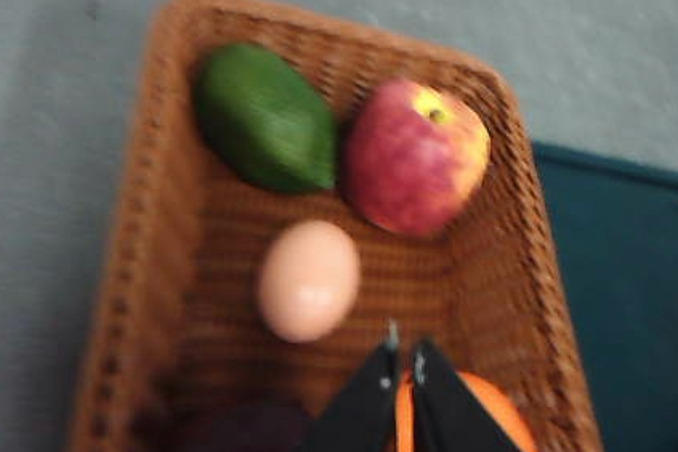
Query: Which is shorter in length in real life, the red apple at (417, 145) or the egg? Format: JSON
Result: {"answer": "egg"}
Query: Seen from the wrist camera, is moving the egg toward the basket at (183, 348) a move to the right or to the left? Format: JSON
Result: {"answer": "left"}
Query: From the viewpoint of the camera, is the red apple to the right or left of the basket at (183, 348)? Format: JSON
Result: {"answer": "right"}
